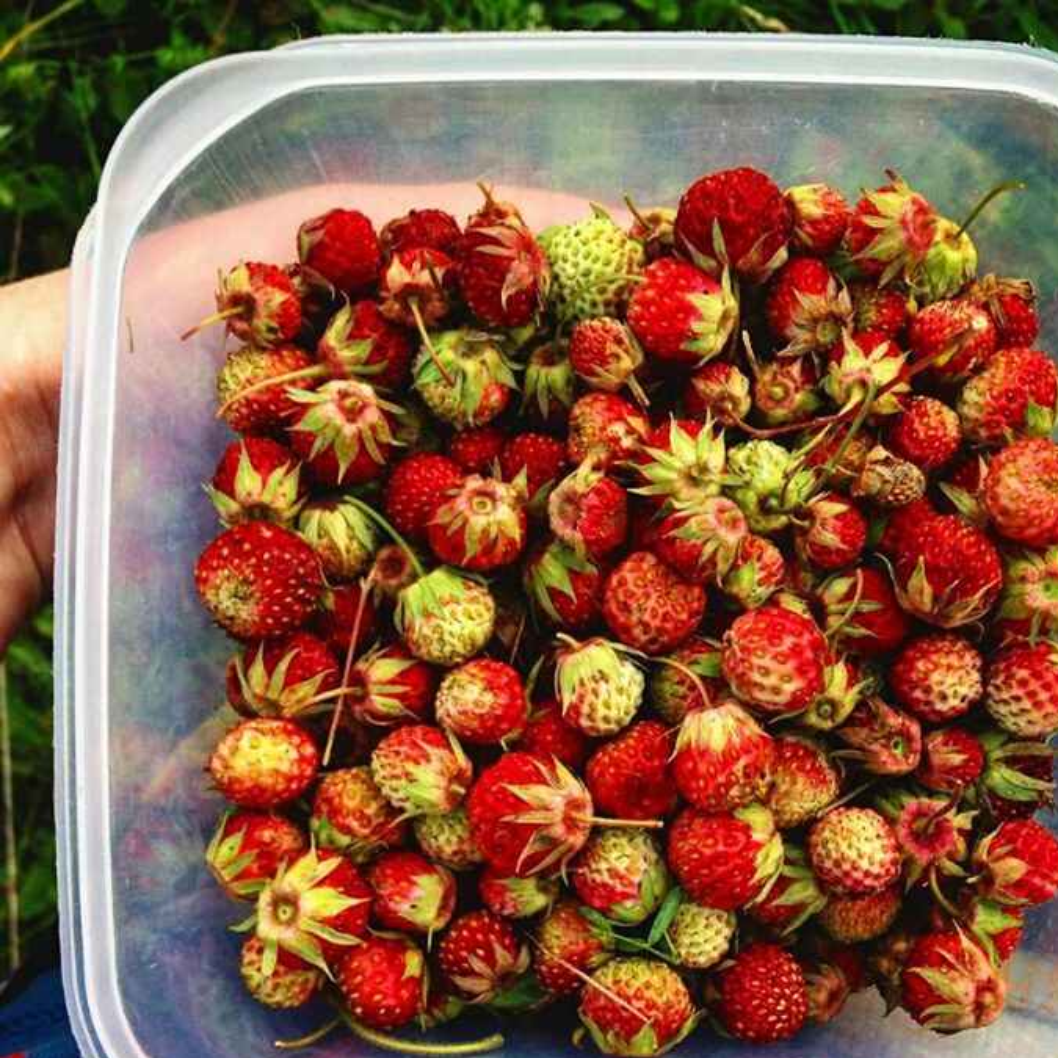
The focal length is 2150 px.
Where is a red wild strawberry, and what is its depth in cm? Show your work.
Pixel: (502, 267)
Edge pixels: (486, 188), (513, 326)
Size in pixels = √((513 − 486)² + (326 − 188)²) = 141 px
Physical size ≈ 1.8 cm
Depth = focal length × physical size / size in pixels = 2150 × 1.8 / 141 = 27.4 cm
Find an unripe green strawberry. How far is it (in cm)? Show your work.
Pixel: (637, 1008)
Edge pixels: (580, 1002), (699, 1014)
Size in pixels = √((699 − 580)² + (1014 − 1002)²) = 120 px
Physical size ≈ 1.5 cm
Depth = focal length × physical size / size in pixels = 2150 × 1.5 / 120 = 26.9 cm
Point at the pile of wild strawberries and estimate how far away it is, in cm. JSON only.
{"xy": [641, 613], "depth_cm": 27.0}
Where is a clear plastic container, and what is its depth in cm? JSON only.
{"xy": [582, 152], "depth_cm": 30.6}
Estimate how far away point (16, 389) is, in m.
0.313
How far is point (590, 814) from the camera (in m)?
0.271
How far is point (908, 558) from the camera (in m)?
0.276
